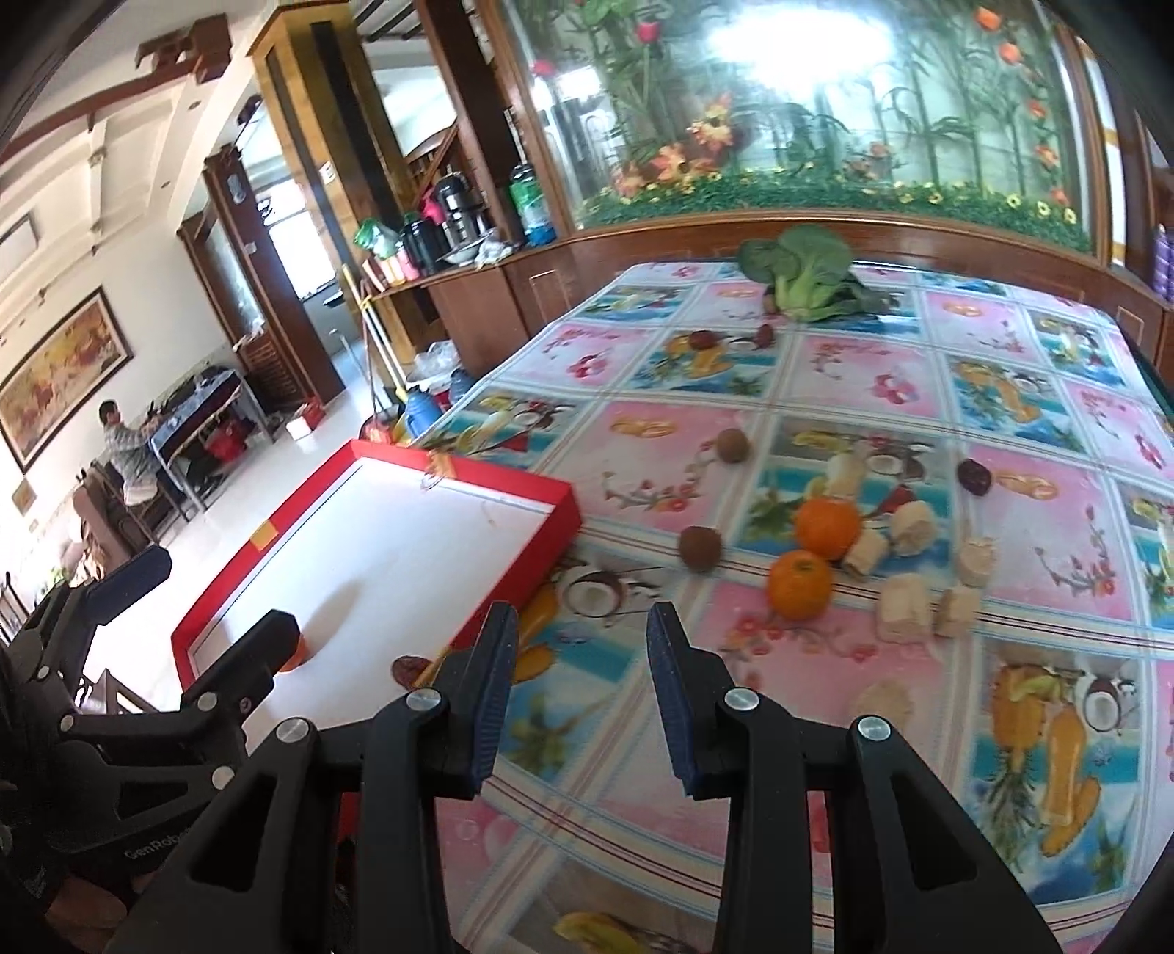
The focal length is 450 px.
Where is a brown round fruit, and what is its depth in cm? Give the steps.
Position in the image: (698, 544)
Edge pixels: (699, 526), (699, 572)
Apparent size = 572 - 526 = 46 px
True size: about 2.3 cm
Depth = focal length * true size / apparent size = 450 * 2.3 / 46 = 22.5 cm
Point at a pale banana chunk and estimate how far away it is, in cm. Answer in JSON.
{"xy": [870, 548], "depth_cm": 17.9}
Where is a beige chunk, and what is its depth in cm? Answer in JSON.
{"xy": [902, 607], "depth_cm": 14.9}
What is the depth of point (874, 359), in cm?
32.1
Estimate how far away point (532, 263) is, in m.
1.38
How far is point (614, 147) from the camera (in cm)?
110.3
